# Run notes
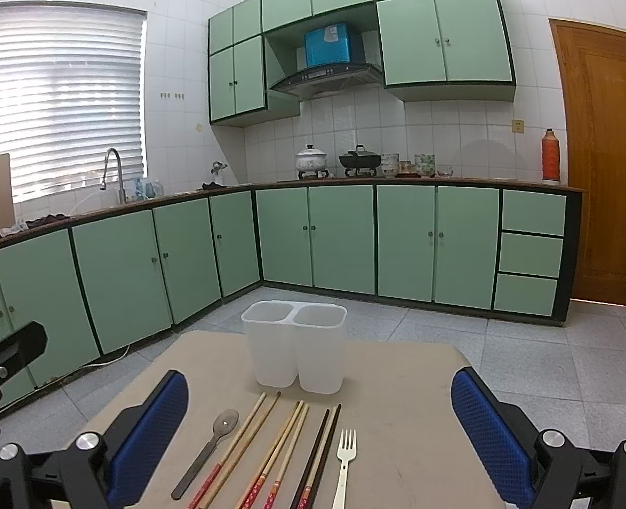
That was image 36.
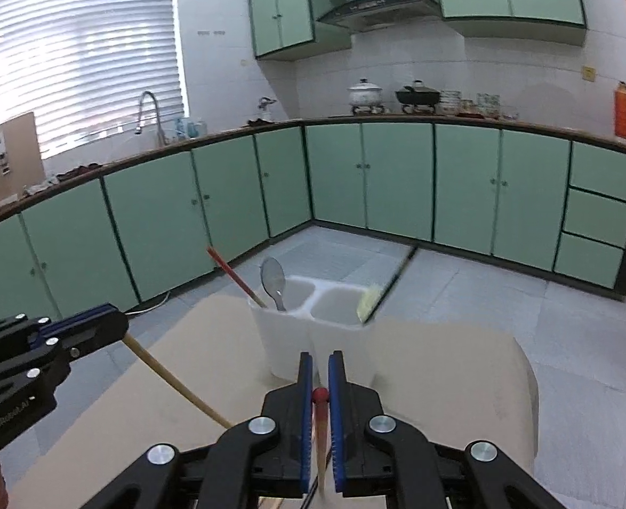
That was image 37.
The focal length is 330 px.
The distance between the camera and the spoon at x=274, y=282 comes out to forty-one centimetres.
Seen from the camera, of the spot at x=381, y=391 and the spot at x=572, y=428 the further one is the spot at x=572, y=428.
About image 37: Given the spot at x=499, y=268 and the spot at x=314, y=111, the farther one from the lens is the spot at x=314, y=111.
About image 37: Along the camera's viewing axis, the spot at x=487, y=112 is one hundred forty-one centimetres out.
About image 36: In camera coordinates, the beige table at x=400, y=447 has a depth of thirty-four centimetres.
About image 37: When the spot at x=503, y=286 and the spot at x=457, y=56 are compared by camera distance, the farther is the spot at x=457, y=56.
